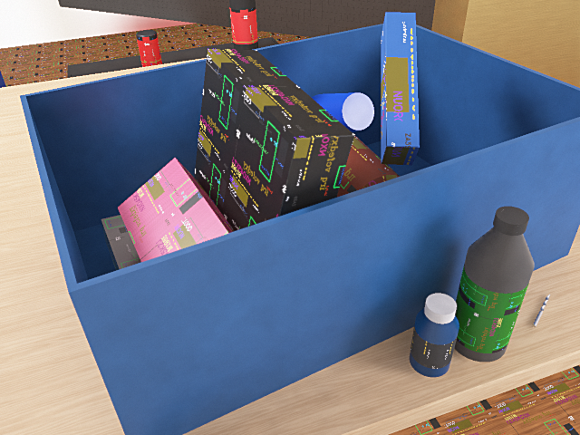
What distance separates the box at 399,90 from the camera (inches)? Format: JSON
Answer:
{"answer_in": 23.9}
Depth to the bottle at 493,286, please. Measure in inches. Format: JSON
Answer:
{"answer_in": 19.9}
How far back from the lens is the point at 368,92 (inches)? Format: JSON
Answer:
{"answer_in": 35.5}
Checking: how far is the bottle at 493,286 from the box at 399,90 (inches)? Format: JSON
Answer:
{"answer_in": 9.9}
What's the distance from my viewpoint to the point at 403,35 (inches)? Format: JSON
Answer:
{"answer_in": 24.9}
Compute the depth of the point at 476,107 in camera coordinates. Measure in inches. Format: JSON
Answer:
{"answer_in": 30.2}
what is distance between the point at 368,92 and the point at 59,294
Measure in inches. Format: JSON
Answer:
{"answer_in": 23.2}
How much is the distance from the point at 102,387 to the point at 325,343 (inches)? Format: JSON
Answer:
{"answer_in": 9.7}
